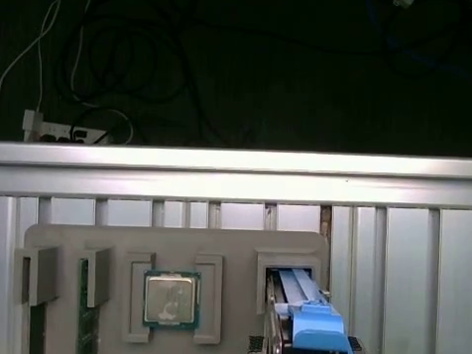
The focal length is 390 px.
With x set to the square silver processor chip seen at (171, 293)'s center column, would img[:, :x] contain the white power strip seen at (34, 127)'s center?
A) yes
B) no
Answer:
A
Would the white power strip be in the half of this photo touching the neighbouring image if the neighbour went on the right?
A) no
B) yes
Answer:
A
